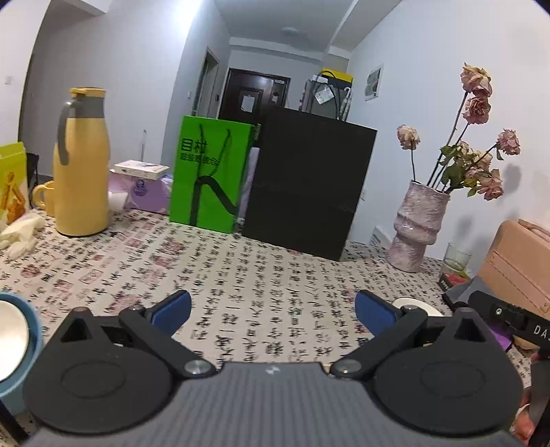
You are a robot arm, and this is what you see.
The spot at (407, 112) is how far from the camera? [mm] A rough figure will do.
1456
The yellow thermos located at (80, 162) is how far from the camera? [mm] A rough figure will do.
406
The spot at (328, 157) is how far from the camera? [mm] A rough figure will do.
577
